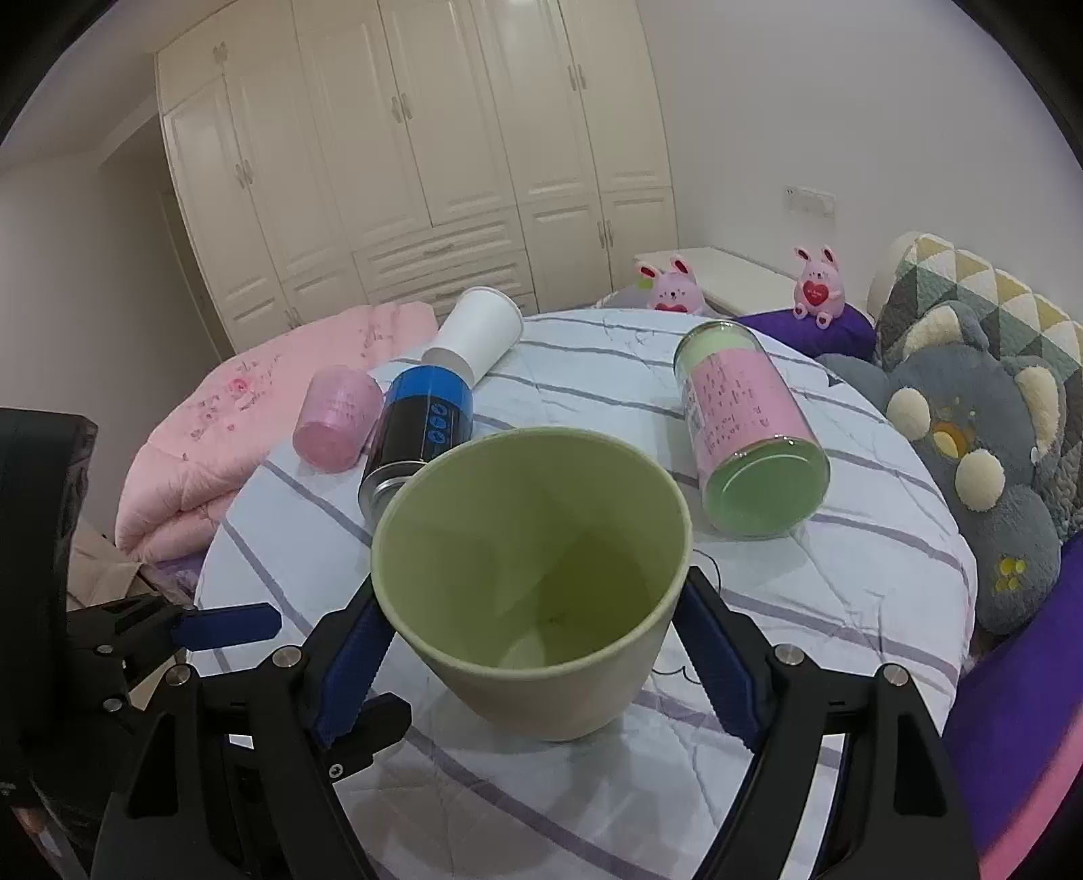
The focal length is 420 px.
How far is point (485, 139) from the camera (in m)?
1.415
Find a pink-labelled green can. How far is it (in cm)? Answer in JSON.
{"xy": [761, 462], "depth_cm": 16.3}
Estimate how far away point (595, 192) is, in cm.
165.3
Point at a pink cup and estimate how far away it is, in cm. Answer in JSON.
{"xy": [344, 401], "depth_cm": 29.8}
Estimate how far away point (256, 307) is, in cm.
163.4
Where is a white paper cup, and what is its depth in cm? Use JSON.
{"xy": [482, 325], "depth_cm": 35.1}
